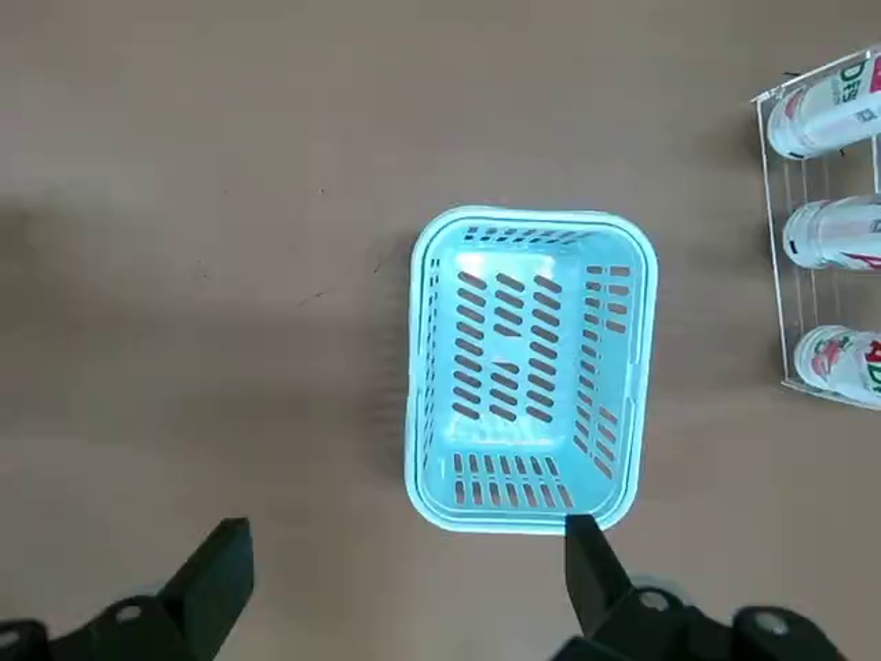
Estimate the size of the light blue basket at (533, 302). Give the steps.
True size ≈ 26.9 cm
Opposite edges: (525, 531), (536, 212)
Apparent size = sqrt((536 - 525)^2 + (531 - 212)^2) = 319 px
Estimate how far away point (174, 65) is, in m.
0.551
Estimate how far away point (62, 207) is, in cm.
56.6
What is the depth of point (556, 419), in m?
0.599
